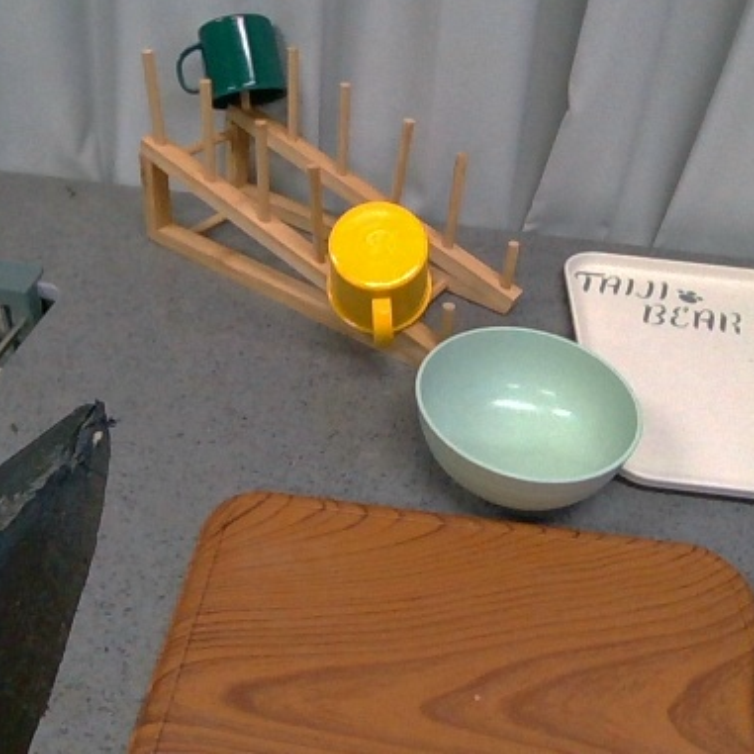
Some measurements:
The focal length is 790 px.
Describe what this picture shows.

A wooden rack holding a green mug and a yellow mug stands on a gray surface near a pale green bowl, a white tray with lettering and a wood-grain tray or board, with a light curtain behind.

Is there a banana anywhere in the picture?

No, there isn't.

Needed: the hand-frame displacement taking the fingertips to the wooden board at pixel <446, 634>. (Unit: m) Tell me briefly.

0.035m right, 0.281m down and 0.178m forward to get there.

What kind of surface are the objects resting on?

A gray speckled surface

